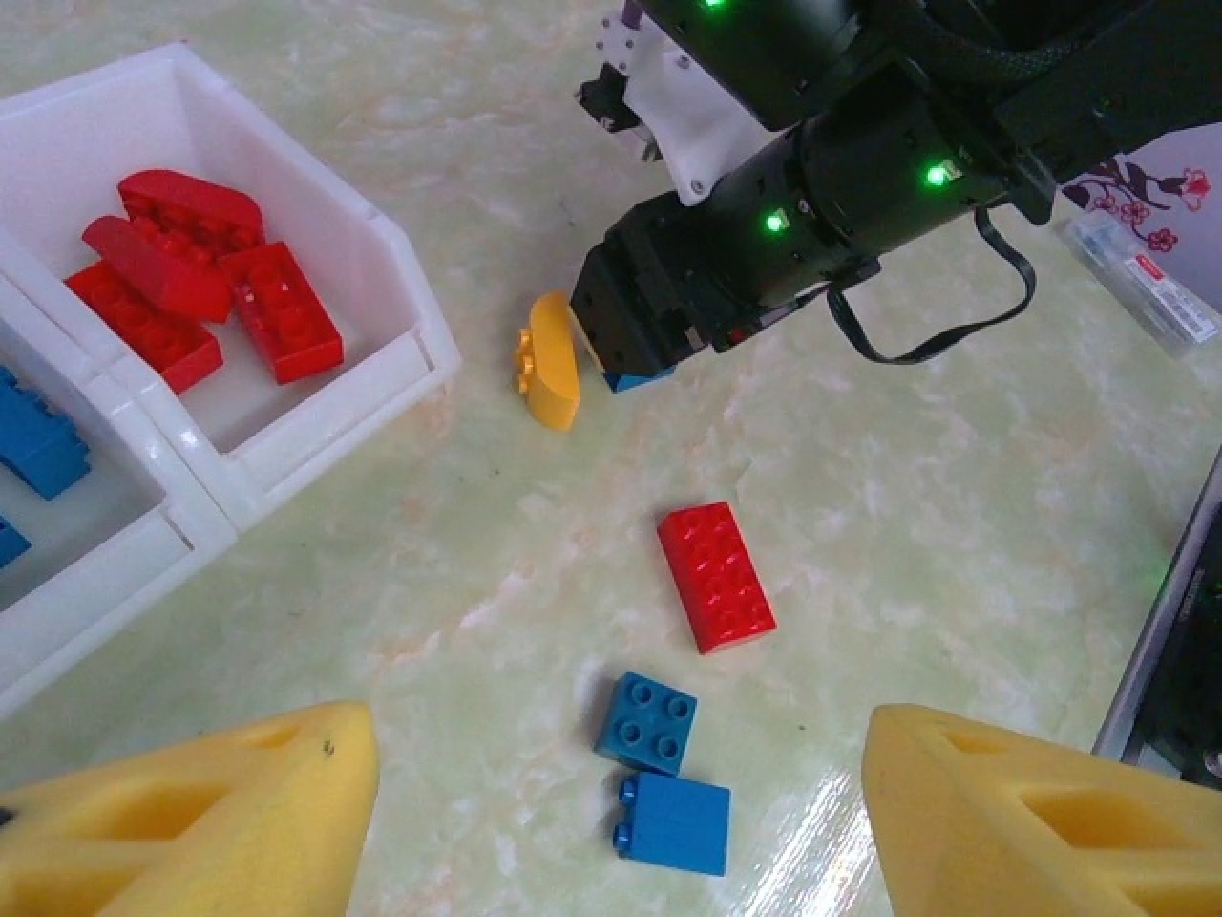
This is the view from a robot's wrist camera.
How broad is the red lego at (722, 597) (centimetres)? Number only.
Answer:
3.4
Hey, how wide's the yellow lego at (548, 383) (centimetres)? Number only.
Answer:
2.8
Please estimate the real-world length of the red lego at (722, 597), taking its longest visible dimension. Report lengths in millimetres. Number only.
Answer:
62
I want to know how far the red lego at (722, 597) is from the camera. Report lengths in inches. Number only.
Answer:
13.1
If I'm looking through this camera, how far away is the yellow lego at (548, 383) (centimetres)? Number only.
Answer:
34.9
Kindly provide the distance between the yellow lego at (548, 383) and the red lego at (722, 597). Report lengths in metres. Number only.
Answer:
0.125
